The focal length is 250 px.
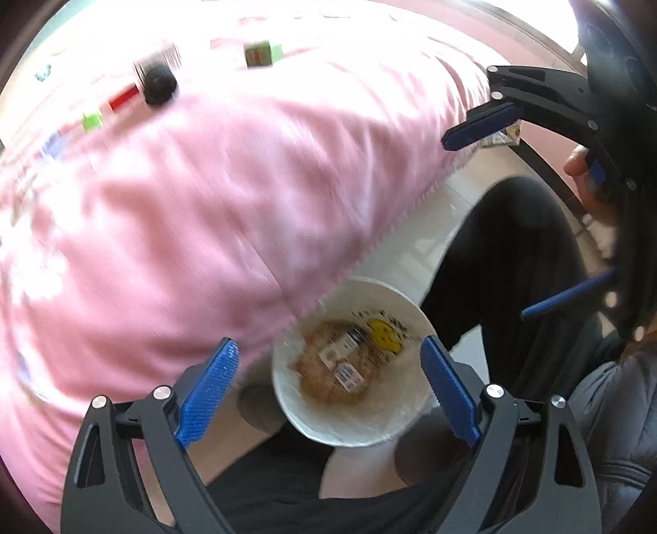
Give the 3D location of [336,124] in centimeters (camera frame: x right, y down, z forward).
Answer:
(0.4, -10.6, 15.8)

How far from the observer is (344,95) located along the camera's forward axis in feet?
0.541

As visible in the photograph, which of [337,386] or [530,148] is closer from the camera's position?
[337,386]

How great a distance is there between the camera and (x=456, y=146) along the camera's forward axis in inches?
4.72

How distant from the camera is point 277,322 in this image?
0.206 m

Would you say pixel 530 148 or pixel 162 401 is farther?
pixel 530 148

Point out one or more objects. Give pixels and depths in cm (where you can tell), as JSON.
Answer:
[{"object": "pink bed", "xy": [205, 226], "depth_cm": 12.7}, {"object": "black cylinder", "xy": [160, 84]}, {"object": "green box", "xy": [261, 54]}, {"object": "white bin", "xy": [288, 370], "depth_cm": 35.1}]

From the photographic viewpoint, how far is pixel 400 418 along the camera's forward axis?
0.299 meters

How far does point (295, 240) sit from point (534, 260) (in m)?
0.265

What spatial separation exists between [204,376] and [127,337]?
7.1 cm

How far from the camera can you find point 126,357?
104 mm

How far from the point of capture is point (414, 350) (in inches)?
14.90

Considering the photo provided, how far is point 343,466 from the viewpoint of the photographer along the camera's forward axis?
50.8 centimetres

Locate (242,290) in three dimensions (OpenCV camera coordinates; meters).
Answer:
(-0.053, 0.010, 0.146)

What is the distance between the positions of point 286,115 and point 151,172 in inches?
3.76

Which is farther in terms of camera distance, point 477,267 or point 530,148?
point 530,148

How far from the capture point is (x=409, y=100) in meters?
0.193

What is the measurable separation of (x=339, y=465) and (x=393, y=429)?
1.187 ft
